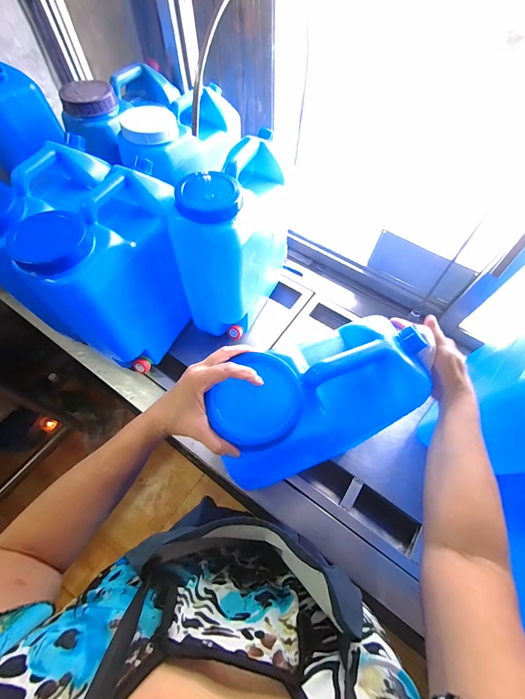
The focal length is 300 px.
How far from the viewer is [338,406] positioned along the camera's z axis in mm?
452

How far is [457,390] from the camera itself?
42.0 cm

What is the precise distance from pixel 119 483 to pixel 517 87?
48.54 inches

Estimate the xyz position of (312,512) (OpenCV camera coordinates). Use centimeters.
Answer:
(12.4, 40.9, 75.3)

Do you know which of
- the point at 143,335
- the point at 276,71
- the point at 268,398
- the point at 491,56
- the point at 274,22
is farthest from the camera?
the point at 276,71

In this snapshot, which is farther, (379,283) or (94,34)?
(94,34)

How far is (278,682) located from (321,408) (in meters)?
0.257

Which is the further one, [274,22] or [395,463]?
[274,22]

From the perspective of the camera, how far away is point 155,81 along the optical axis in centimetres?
82.8

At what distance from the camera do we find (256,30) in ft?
3.373

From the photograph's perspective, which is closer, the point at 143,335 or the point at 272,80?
the point at 143,335

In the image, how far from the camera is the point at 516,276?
137.8cm

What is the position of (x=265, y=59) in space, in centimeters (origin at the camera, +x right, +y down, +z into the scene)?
(1.0, -102.9, 106.7)

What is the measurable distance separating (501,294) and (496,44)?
969 millimetres

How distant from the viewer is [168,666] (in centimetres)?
18.3

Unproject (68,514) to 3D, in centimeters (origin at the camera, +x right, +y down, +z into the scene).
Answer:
(-21.2, 18.0, 32.8)

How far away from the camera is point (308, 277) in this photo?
3.344 feet

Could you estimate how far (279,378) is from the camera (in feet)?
1.233

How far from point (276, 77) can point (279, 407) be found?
130.2cm

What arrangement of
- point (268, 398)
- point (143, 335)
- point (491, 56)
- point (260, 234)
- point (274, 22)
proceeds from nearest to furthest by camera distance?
point (268, 398), point (260, 234), point (143, 335), point (491, 56), point (274, 22)

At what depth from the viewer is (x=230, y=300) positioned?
71.9cm

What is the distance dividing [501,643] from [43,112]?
1.403 meters

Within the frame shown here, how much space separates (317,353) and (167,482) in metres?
1.182
